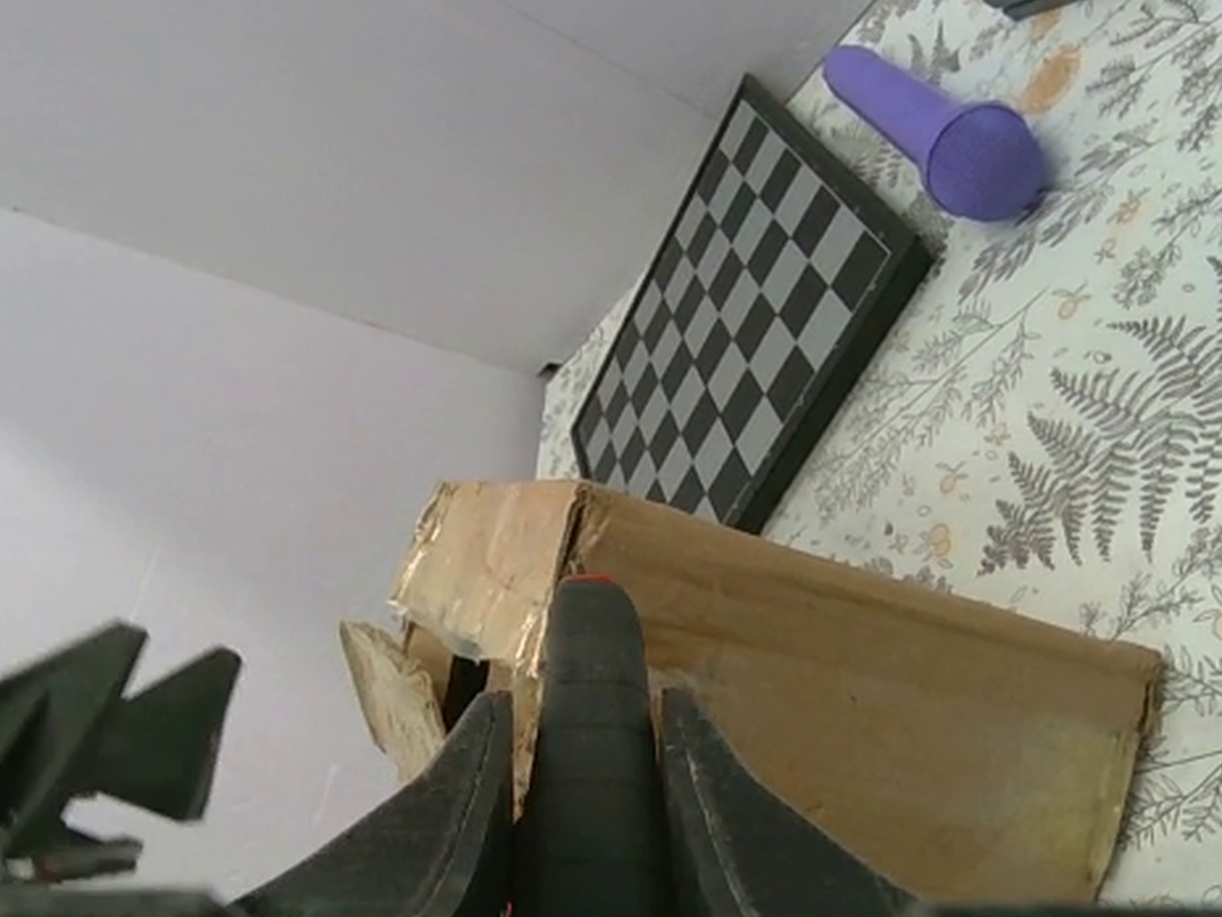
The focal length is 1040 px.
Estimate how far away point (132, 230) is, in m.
0.942
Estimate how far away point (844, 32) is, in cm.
69.1
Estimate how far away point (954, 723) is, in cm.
31.5
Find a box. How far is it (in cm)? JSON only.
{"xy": [952, 733], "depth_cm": 31.5}
